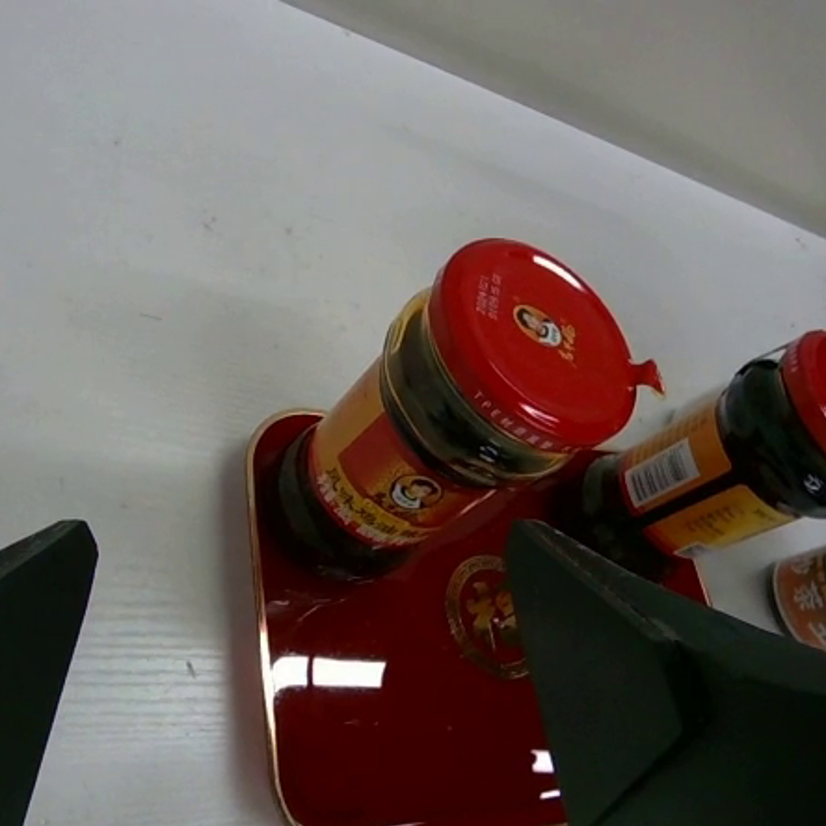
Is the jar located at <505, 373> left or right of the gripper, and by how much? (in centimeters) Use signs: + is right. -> +5.1
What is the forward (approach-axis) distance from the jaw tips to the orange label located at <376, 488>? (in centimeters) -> 5.6
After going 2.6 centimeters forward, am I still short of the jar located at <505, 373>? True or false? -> true
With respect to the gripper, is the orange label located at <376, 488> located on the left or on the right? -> right
